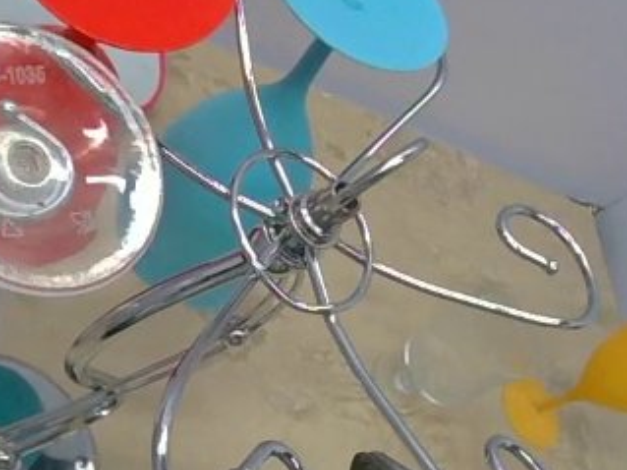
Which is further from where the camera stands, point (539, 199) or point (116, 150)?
point (539, 199)

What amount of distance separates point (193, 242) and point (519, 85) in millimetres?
603

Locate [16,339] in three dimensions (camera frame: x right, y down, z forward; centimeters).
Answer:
(-19.7, 6.8, 53.3)

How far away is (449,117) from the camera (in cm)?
94.9

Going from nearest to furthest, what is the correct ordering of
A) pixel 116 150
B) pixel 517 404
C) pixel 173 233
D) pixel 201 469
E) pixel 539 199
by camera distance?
pixel 116 150 < pixel 173 233 < pixel 201 469 < pixel 517 404 < pixel 539 199

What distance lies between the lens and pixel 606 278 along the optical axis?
3.488 ft

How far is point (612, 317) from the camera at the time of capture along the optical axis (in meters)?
1.025

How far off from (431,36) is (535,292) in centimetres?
65.2

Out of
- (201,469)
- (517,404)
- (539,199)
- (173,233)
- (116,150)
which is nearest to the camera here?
(116,150)

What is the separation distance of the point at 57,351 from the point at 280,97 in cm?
27.9

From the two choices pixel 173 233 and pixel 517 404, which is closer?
pixel 173 233

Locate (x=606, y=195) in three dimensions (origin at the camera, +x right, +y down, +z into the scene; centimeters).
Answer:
(34.6, -4.3, 111.0)

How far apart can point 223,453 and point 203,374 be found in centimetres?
6.0

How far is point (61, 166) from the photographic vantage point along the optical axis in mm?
196

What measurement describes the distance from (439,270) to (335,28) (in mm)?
565

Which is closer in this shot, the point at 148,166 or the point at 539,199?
the point at 148,166

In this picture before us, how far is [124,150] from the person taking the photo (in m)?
0.207

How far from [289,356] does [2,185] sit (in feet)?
1.671

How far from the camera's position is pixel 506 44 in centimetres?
86.6

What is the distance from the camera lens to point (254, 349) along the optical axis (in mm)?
663

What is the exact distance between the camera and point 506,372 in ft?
2.771

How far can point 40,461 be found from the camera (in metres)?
0.482

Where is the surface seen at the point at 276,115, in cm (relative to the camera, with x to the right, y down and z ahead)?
(-1.8, -4.9, 36.3)
